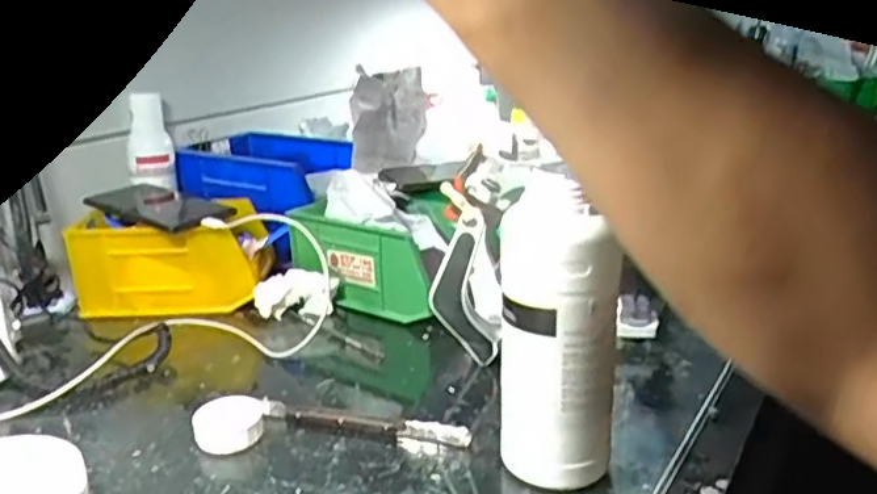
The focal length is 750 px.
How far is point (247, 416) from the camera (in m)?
0.50
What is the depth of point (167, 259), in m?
0.68
